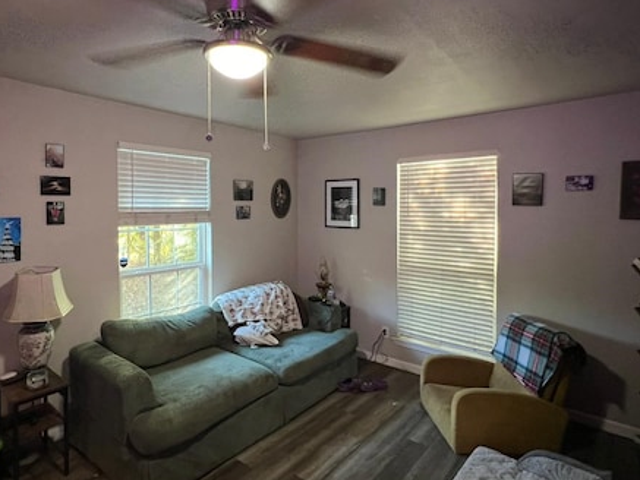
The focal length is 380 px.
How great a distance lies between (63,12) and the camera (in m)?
1.41

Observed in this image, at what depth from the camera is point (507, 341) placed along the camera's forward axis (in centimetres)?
307

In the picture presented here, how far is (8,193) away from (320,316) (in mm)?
2738

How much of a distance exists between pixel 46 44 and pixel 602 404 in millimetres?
4278

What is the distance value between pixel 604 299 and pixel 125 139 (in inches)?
150

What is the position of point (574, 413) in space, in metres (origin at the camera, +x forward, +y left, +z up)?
(3.24, -1.94, -1.31)

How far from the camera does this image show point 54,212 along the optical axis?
2535 mm

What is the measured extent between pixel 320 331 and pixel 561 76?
9.09ft

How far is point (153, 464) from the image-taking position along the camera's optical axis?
214 centimetres

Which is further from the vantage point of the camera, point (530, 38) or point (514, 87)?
point (514, 87)

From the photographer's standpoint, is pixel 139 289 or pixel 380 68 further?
pixel 139 289

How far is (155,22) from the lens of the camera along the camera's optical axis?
1520mm

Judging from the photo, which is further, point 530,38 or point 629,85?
point 629,85

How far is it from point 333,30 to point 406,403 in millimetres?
2982

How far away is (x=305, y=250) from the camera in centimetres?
468

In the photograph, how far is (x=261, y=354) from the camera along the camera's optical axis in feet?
10.4

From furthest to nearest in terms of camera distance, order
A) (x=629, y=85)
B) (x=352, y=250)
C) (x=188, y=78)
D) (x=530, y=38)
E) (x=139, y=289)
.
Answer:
(x=352, y=250) > (x=139, y=289) > (x=629, y=85) > (x=188, y=78) > (x=530, y=38)

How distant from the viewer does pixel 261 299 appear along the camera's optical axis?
369 centimetres

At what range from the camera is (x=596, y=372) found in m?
3.12

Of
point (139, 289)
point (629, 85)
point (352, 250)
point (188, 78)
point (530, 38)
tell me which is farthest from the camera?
point (352, 250)

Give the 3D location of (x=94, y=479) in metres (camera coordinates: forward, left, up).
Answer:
(2.35, 1.38, -1.44)

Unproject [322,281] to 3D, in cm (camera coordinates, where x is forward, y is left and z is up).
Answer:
(429, -1, -44)

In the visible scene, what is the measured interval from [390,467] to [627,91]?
303 cm
